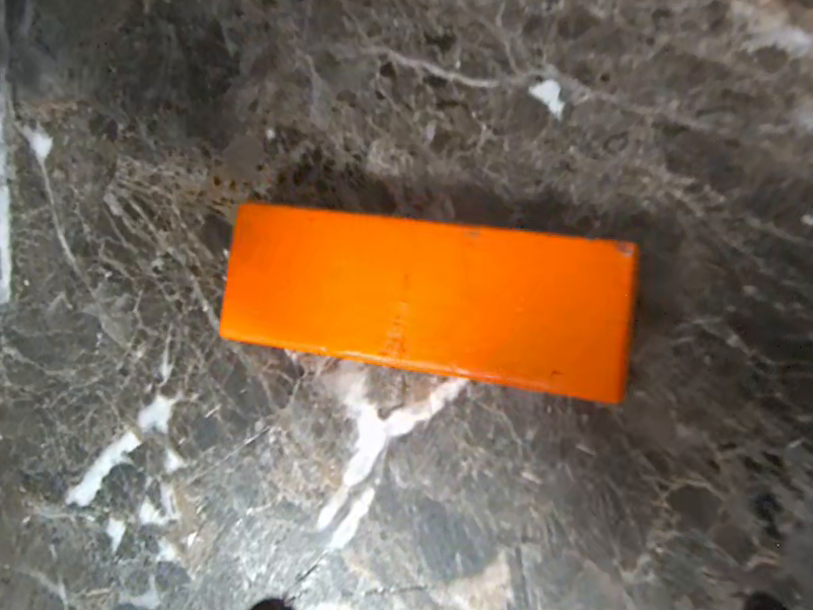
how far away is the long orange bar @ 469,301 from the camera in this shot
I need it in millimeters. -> 134 millimeters
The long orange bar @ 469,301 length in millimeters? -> 88 millimeters
